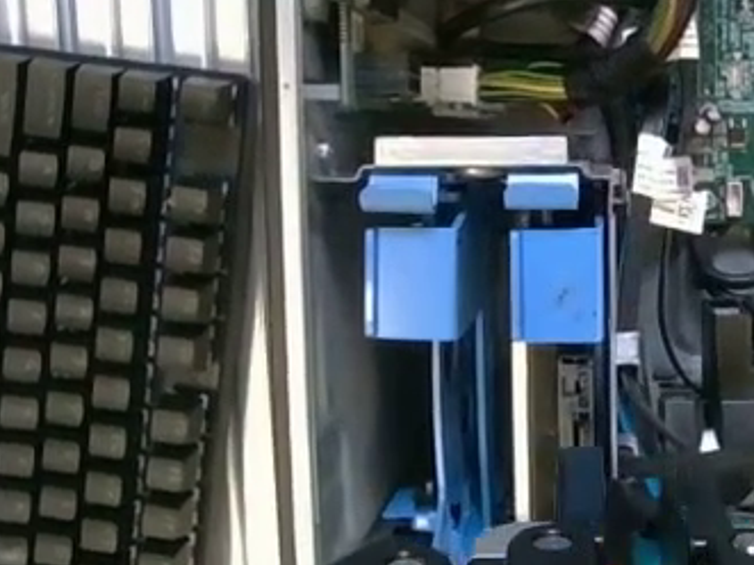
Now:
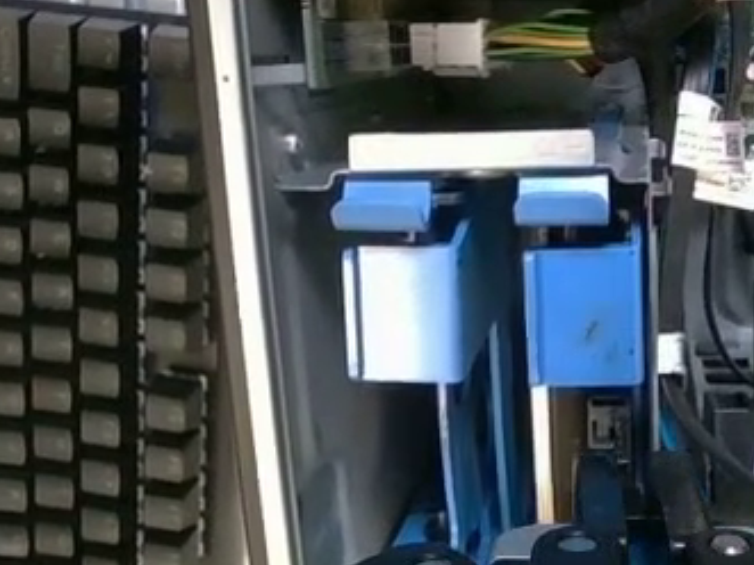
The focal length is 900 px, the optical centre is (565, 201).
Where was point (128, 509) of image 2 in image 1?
[127, 520]
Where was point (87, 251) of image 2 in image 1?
[111, 274]
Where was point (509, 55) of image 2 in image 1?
[496, 97]
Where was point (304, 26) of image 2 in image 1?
[341, 56]
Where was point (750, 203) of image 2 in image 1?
[697, 228]
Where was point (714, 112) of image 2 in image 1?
[667, 151]
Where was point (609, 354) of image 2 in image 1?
[576, 315]
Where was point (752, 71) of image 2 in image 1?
[701, 126]
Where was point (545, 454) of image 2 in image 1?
[522, 408]
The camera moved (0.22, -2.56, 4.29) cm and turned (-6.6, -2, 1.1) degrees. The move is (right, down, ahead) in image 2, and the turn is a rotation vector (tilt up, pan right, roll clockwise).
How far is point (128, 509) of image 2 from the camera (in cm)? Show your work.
In image 1: (127, 520)
Lens distortion: small
Without the rotation = (127, 520) rotated by (6.6, 2, -1.1) degrees = (184, 411)
Parallax in y = 411 - 509 = -98 px
Pixels from centre = 411 - 201 = 210 px
Depth = (focal length * move down - pixels from centre * move ahead) / parallax = (900 * (-2.56) - 210 * 4.29) / (-98) = (-2304 - 900.9) / (-98) = -3204.9 / (-98) = 32.7 cm
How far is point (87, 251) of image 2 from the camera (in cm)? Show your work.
In image 1: (111, 274)
Lens distortion: small
Without the rotation = (111, 274) rotated by (6.6, 2, -1.1) degrees = (152, 178)
Parallax in y = 178 - 251 = -73 px
Pixels from centre = 178 - 201 = -23 px
Depth = (focal length * move down - pixels from centre * move ahead) / parallax = (900 * (-2.56) - (-23) * 4.29) / (-73) = (-2304 - (-98.67)) / (-73) = -2205.33 / (-73) = 30.2 cm
